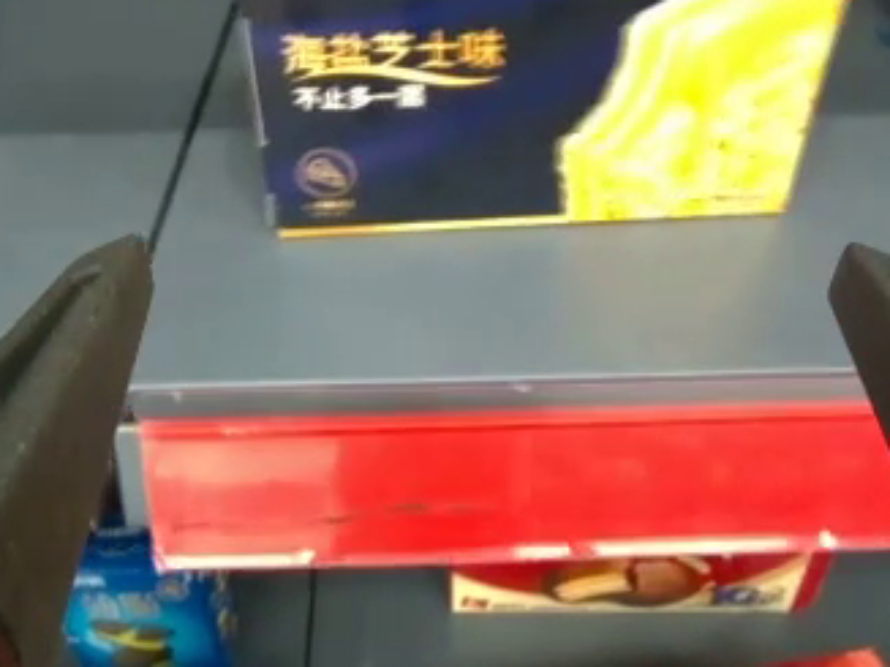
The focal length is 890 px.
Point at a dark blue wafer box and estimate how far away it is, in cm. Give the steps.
Pixel: (562, 39)
Edges: (247, 36), (847, 7)
Apparent size = √((847 - 247)² + (36 - 7)²) = 601 px
Real size ≈ 16.4 cm
Distance from the camera = focal length · real size / apparent size = 890 · 16.4 / 601 = 24.3 cm
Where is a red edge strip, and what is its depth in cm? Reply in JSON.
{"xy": [521, 475], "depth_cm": 23.4}
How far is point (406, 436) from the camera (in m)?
0.23
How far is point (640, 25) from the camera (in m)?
0.24
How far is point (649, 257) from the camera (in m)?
0.27
